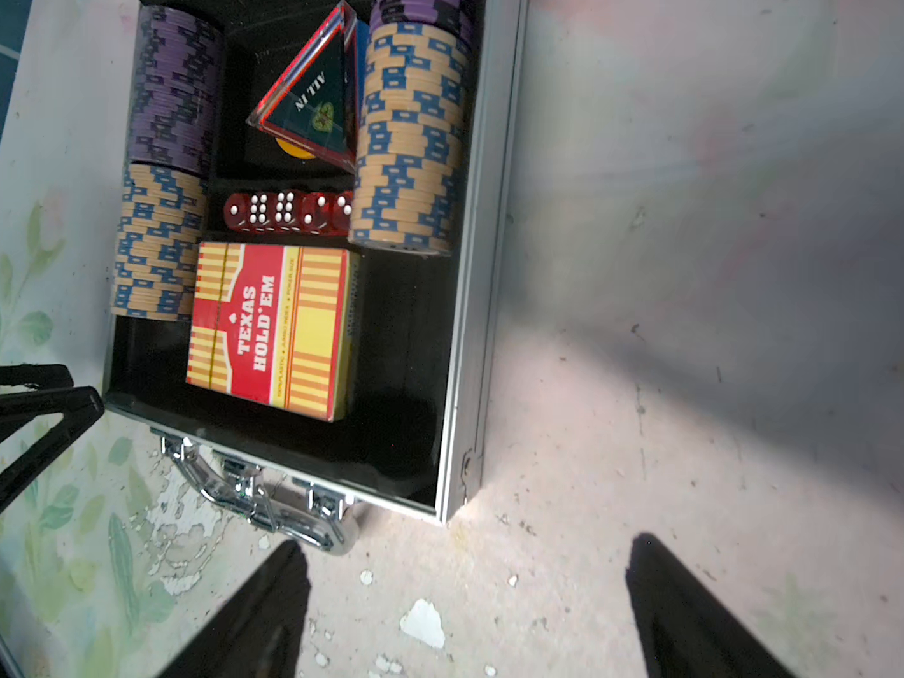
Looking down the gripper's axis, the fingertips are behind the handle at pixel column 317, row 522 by 7 centimetres.
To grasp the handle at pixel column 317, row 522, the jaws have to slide left.
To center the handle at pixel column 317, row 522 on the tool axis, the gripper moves 6 centimetres left and 8 centimetres down.
